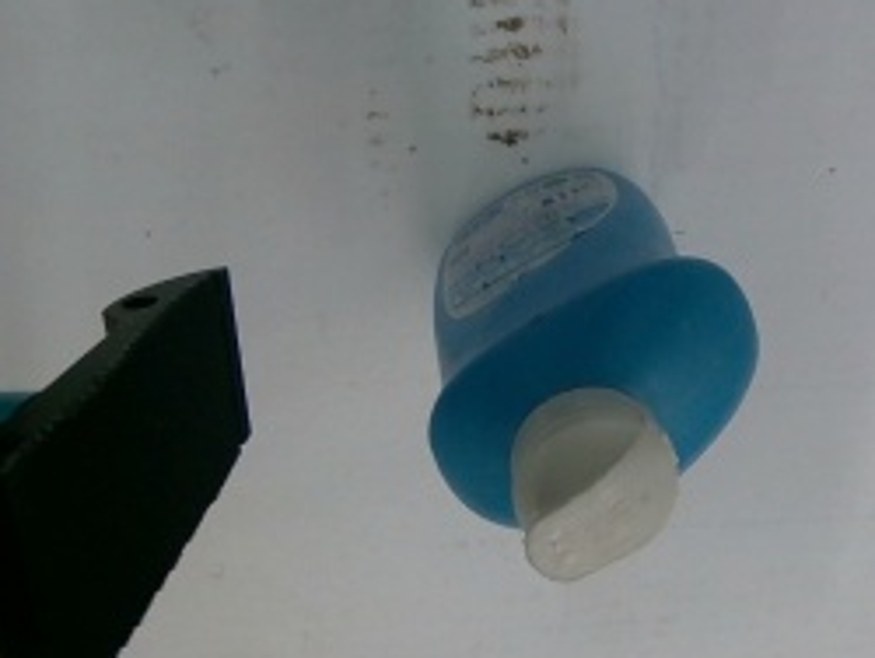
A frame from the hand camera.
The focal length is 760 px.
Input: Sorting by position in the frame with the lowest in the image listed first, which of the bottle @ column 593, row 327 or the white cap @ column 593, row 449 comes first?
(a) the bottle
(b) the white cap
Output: b
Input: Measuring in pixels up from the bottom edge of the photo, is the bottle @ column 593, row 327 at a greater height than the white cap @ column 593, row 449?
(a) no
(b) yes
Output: b
